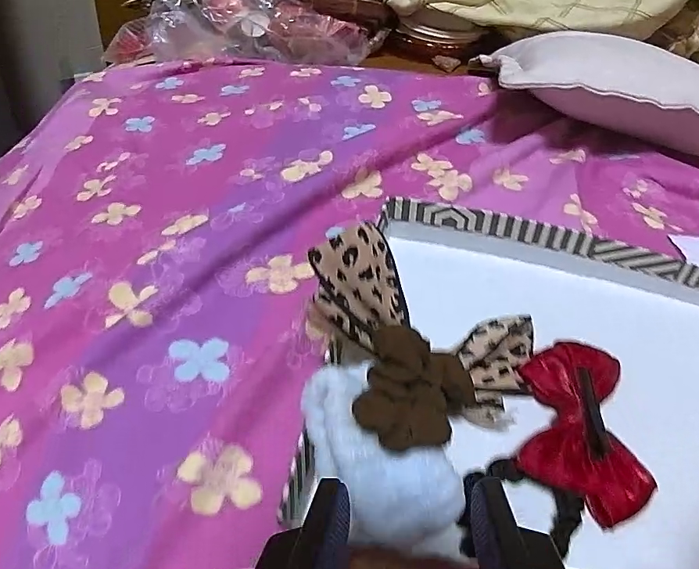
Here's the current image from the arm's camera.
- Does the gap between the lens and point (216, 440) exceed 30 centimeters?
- No
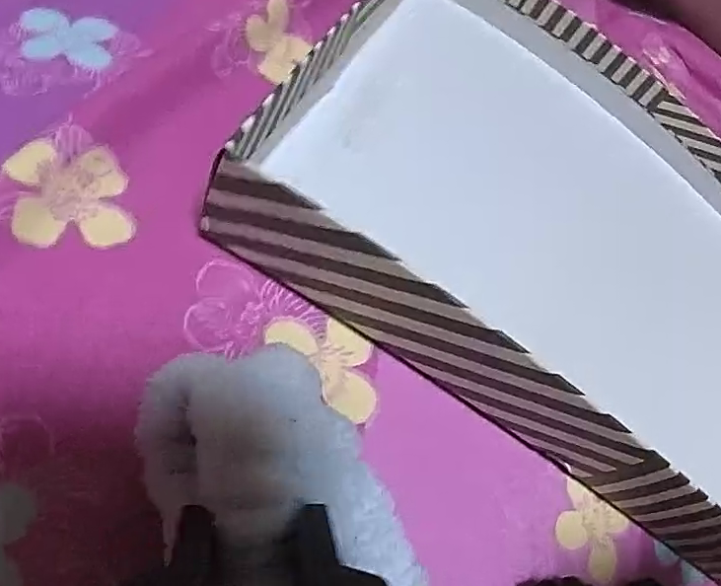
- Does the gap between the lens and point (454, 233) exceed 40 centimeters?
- No
